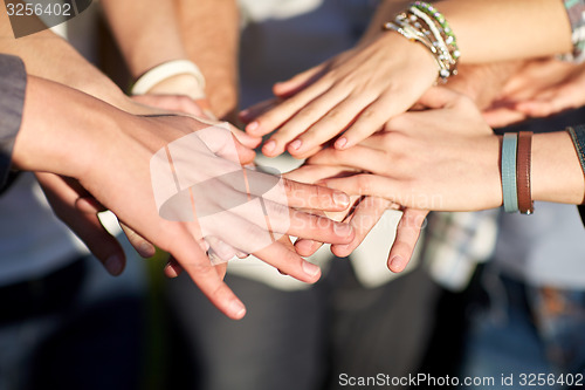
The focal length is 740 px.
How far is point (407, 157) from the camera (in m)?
0.565
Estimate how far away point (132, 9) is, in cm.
66.2
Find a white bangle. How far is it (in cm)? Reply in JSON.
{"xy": [166, 74], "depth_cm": 62.8}
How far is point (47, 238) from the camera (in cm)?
67.0
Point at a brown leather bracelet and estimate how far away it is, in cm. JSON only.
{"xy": [524, 172], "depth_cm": 54.3}
